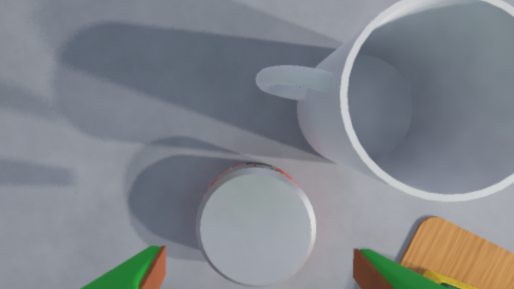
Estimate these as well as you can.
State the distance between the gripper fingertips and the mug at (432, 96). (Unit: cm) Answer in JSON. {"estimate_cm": 16.6}
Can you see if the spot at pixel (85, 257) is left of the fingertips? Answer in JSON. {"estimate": true}
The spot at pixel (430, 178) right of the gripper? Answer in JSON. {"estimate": true}
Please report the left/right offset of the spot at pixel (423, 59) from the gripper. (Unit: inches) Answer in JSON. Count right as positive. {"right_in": 4.5}
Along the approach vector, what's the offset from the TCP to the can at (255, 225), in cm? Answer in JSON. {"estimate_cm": 6.8}
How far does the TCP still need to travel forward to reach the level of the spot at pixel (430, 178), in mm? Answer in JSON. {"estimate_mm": 25}
